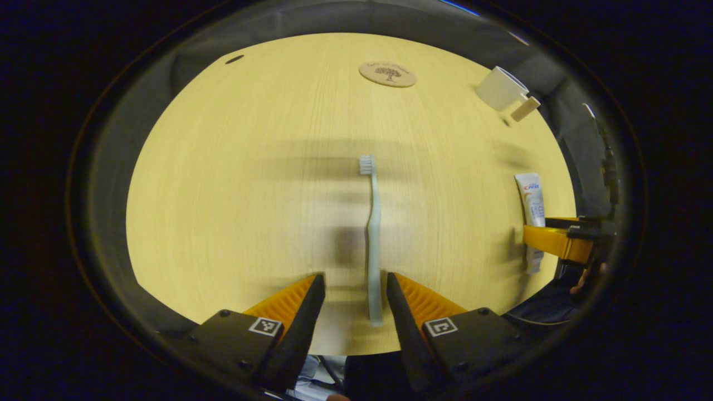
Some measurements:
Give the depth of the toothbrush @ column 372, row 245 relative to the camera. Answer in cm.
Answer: 15.9 centimeters.
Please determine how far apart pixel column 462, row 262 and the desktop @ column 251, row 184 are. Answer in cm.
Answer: 25.2 centimeters.
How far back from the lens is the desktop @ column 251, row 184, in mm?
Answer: 163 millimeters.
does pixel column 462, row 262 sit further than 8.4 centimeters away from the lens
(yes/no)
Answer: Yes.
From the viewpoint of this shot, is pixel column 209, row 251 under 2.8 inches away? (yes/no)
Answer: No.
